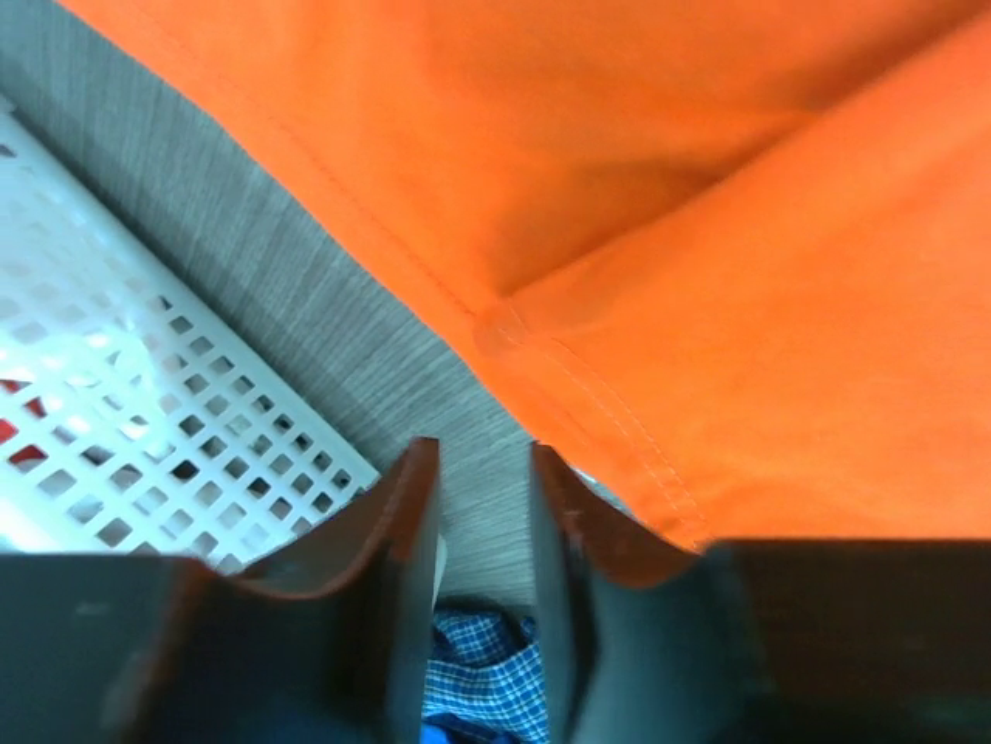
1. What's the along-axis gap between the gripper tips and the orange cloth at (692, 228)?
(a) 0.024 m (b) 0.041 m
(a)
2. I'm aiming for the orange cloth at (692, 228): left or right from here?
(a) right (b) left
(a)
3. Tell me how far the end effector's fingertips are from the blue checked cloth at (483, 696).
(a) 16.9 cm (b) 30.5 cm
(a)
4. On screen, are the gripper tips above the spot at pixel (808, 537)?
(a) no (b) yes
(b)
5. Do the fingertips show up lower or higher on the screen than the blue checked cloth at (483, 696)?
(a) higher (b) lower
(a)
